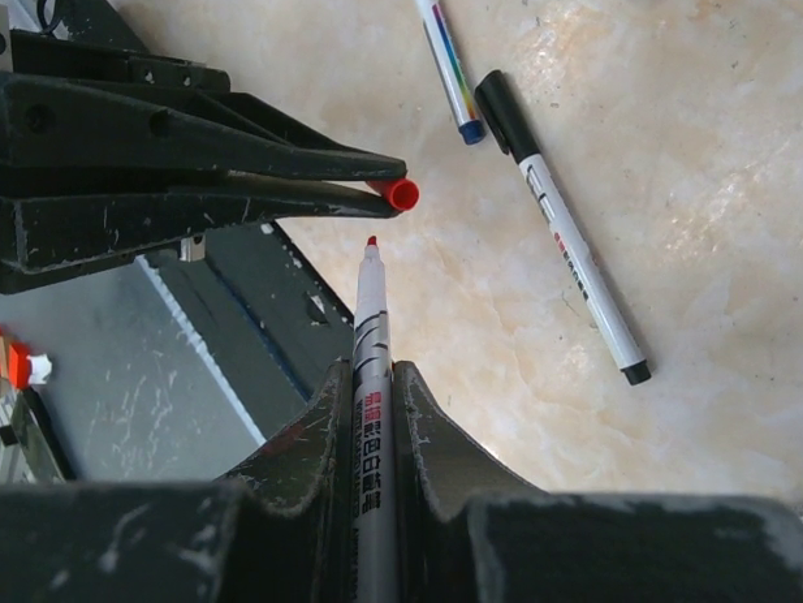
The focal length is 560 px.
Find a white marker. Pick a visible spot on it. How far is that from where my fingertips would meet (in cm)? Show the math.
Where the fingertips would meet: at (379, 372), depth ~ 14.9 cm
White marker: at (496, 98), depth ~ 23.8 cm
Ahead = object depth - fingertip depth = 23.8 - 14.9 = 8.9 cm
Right of the fingertips ~ 4.7 cm
Down from the fingertips ~ -10.3 cm
Distance = sqrt(ahead**2 + right**2 + down**2) = sqrt(8.9**2 + 4.7**2 + (-10.3)**2) = 14.4 cm
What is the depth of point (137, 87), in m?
0.180
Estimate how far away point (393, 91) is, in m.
0.283
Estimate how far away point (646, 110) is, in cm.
21.0
